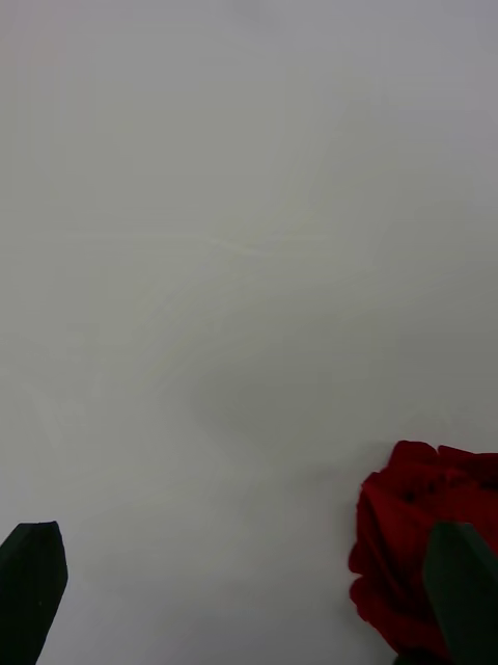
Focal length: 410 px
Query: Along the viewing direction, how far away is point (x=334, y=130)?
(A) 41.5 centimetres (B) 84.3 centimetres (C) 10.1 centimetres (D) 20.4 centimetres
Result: (D) 20.4 centimetres
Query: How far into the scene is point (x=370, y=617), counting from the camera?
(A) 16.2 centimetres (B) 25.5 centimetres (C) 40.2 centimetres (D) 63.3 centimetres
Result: (A) 16.2 centimetres
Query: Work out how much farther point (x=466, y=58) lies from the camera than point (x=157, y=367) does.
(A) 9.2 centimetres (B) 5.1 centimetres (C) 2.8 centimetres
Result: (C) 2.8 centimetres
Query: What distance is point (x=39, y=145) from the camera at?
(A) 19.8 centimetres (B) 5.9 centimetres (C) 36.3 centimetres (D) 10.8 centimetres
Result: (A) 19.8 centimetres
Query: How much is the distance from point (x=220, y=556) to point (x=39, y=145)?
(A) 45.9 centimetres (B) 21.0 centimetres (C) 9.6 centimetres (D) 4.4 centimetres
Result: (B) 21.0 centimetres
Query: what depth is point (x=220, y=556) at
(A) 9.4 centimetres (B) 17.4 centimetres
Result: (B) 17.4 centimetres
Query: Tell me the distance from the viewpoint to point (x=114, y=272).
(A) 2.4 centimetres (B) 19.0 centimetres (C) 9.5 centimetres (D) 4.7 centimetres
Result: (B) 19.0 centimetres
